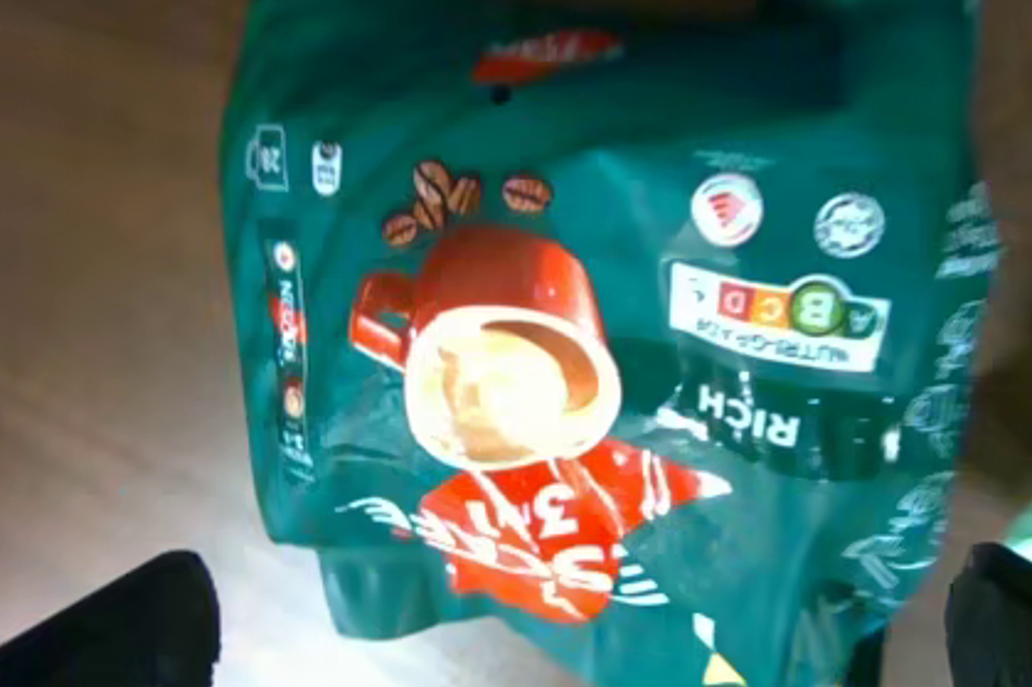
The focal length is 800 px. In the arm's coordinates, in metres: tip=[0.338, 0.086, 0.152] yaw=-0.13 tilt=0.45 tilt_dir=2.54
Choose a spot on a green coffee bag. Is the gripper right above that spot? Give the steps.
Green coffee bag: at (599, 333)
Spot straight below the gripper: (758, 372)
Error right in the image ≈ -0.037 m
Error up in the image ≈ 0.005 m
Image right, in the arm's axes = (cos(yaw), sin(yaw)) = (cos(-0.13), sin(-0.13)) = (0.992, -0.130)
Image up, in the arm's axes = (-sin(yaw), cos(yaw)) = (0.130, 0.992)
Move = error right × image right + error up × image up = -0.037 × (0.992, -0.130) + 0.005 × (0.130, 0.992) = (-0.036, 0.010) m
Target = tip + move = (0.338, 0.086) + (-0.036, 0.010) = (0.302, 0.096) m
Distance to move = √((-0.036)² + 0.010²) = 0.037 m
Lined up (within 0.02 m)? 0.037 ≥ 0.02, so no
